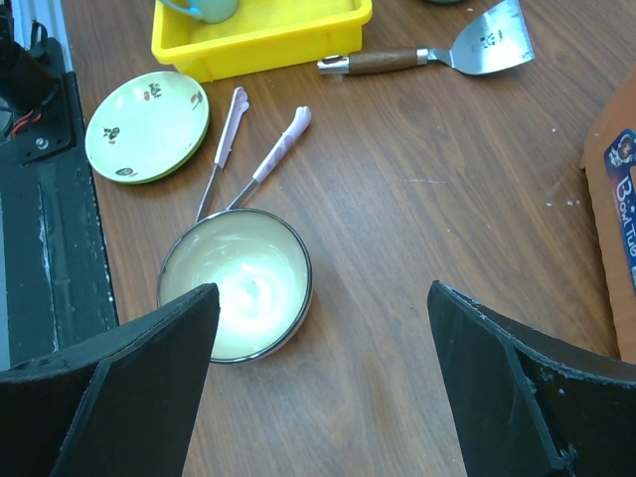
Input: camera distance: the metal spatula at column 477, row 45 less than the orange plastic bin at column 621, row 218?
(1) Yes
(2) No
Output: (2)
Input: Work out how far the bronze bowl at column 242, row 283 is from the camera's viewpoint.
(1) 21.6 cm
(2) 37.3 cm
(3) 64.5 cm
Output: (2)
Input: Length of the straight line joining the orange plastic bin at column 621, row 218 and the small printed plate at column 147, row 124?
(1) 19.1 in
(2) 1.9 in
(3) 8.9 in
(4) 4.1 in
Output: (1)
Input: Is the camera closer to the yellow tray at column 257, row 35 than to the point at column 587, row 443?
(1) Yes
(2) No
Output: (2)
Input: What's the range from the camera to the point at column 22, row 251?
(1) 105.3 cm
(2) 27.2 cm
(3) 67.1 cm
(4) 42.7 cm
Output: (4)
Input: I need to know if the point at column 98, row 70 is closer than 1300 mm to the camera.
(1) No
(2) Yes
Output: (2)
